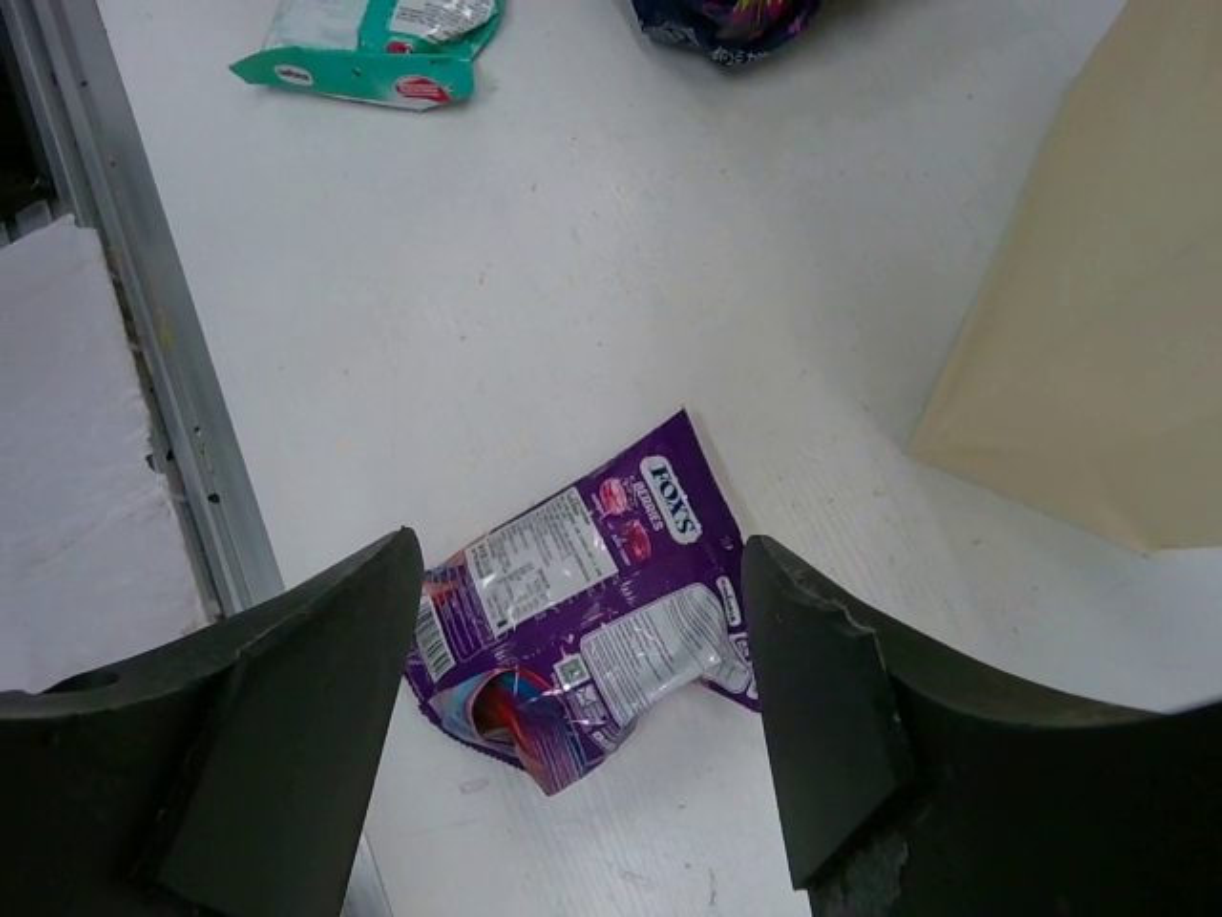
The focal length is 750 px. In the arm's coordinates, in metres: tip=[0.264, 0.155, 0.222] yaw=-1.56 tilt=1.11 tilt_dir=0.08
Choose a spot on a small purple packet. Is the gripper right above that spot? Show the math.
Small purple packet: at (594, 612)
Spot straight below the gripper: (648, 598)
Gap right in the picture ≈ -0.022 m
Gap up in the picture ≈ -0.006 m
Picture right, in the arm's axes = (cos(yaw), sin(yaw)) = (cos(-1.56), sin(-1.56)) = (0.011, -1.000)
Picture up, in the arm's axes = (-sin(yaw), cos(yaw)) = (1.000, 0.011)
Move = gap right × picture right + gap up × picture up = -0.022 × (0.011, -1.000) + (-0.006) × (1.000, 0.011) = (-0.006, 0.022) m
Goal = tip + move = (0.264, 0.155) + (-0.006, 0.022) = (0.258, 0.177) m
Length of the move = √((-0.006)² + 0.022²) = 0.023 m
Lined up (within 0.02 m)? 0.023 ≥ 0.02, so no
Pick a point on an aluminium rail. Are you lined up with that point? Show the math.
Aluminium rail: at (168, 306)
Spot straight below the gripper: (648, 598)
Gap right in the picture ≈ -0.279 m
Gap up in the picture ≈ 0.166 m
Picture right, in the arm's axes = (cos(yaw), sin(yaw)) = (cos(-1.56), sin(-1.56)) = (0.011, -1.000)
Picture up, in the arm's axes = (-sin(yaw), cos(yaw)) = (1.000, 0.011)
Move = gap right × picture right + gap up × picture up = -0.279 × (0.011, -1.000) + 0.166 × (1.000, 0.011) = (0.163, 0.281) m
Goal = tip + move = (0.264, 0.155) + (0.163, 0.281) = (0.427, 0.436) m
Length of the move = √(0.163² + 0.281²) = 0.325 m
Lined up (within 0.02 m)? 0.325 ≥ 0.02, so no
